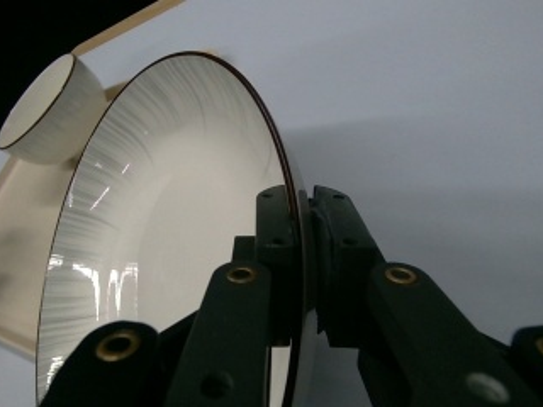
Which of the spot at column 316, row 224 or the plate near column 165, row 211 is the shorter distance from the camera?
The spot at column 316, row 224
Which of the spot at column 189, row 102 or the spot at column 60, row 251 is the shorter distance from the camera?
The spot at column 189, row 102
Which of the spot at column 479, row 128 or the spot at column 408, row 285 is the shorter distance from the camera?
The spot at column 408, row 285
Which of the spot at column 326, row 200 or the spot at column 236, row 306 is the shorter distance from the camera?
The spot at column 236, row 306
Distance, the spot at column 236, row 306 to the plate near column 165, row 211?
14.5 centimetres
Using depth, how far is the spot at column 60, row 251 from the spot at column 326, row 200?
17.9 centimetres
Find the real distance, not the image one, between the spot at column 479, row 128 and the spot at column 316, row 224.
11.9 centimetres
